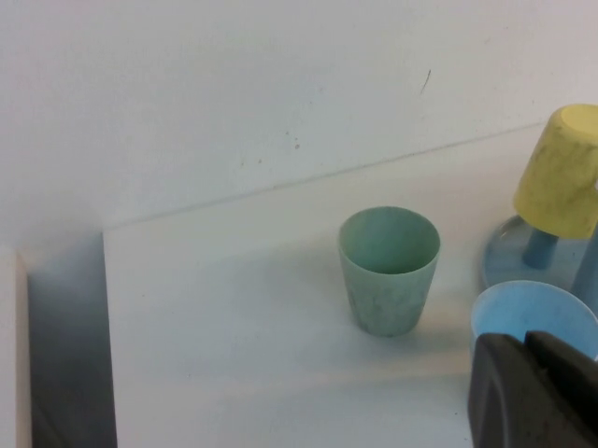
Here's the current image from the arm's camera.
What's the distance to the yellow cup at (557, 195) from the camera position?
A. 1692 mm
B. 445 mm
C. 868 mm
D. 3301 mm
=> B
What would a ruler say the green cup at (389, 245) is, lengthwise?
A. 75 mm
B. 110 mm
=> B
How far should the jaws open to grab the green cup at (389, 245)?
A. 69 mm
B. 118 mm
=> A
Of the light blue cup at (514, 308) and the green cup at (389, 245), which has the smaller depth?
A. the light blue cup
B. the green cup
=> A
